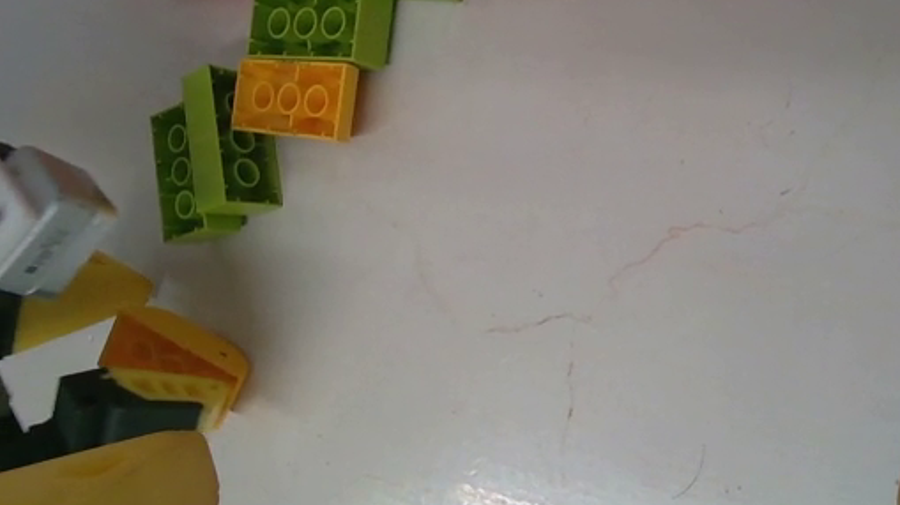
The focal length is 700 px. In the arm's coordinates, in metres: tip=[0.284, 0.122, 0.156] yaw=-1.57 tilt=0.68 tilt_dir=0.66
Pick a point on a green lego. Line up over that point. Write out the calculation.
Green lego: at (236, 163)
Spot straight below the gripper: (755, 348)
Gap right in the picture ≈ -0.218 m
Gap up in the picture ≈ 0.069 m
Picture right, in the arm's axes = (cos(yaw), sin(yaw)) = (cos(-1.57), sin(-1.57)) = (0.001, -1.000)
Picture up, in the arm's axes = (-sin(yaw), cos(yaw)) = (1.000, 0.001)
Move = gap right × picture right + gap up × picture up = -0.218 × (0.001, -1.000) + 0.069 × (1.000, 0.001) = (0.069, 0.218) m
New position = tip + move = (0.284, 0.122) + (0.069, 0.218) = (0.353, 0.340) m
Distance to move = √(0.069² + 0.218²) = 0.229 m
Lined up before moving (within 0.02 m)? 0.229 ≥ 0.02, so no
